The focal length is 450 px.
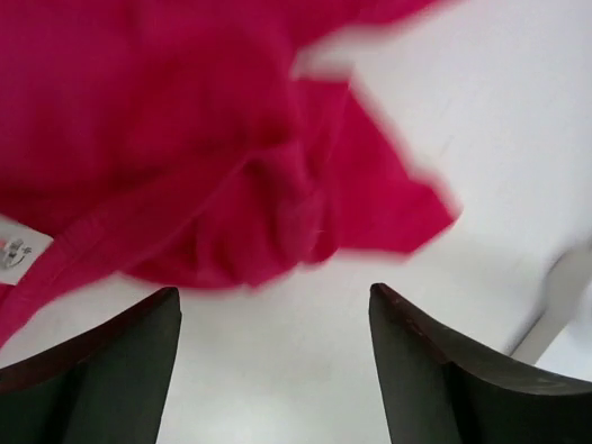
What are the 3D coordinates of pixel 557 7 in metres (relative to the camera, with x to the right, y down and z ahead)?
(0.157, -0.129, 0.270)

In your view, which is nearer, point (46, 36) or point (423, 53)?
point (46, 36)

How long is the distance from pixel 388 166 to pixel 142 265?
13.5 centimetres

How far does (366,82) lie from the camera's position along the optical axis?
0.245 metres

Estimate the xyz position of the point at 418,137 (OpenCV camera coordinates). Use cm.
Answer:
(6.9, -4.8, 25.5)

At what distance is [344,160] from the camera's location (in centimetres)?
23.1

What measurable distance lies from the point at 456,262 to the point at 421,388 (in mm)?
191

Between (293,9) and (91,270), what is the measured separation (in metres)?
0.152

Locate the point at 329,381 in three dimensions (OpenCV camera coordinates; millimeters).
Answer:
(19, 93, 256)

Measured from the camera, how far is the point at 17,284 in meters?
0.191

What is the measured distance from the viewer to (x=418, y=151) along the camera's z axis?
10.08 inches

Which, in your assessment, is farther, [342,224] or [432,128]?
[432,128]

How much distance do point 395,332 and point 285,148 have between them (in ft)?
0.380

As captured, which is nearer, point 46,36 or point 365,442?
point 46,36

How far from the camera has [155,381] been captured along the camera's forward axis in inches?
4.75

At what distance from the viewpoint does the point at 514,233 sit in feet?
0.913

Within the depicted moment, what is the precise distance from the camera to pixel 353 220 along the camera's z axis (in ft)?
0.766

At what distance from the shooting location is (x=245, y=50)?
7.97 inches

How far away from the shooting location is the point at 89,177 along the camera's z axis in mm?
194

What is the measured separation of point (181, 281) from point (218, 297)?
2.7cm

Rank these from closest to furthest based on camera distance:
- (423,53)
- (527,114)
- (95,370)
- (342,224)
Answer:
(95,370), (342,224), (423,53), (527,114)

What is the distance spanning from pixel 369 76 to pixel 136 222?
14.4 centimetres

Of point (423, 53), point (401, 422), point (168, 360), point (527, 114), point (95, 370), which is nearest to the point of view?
point (95, 370)
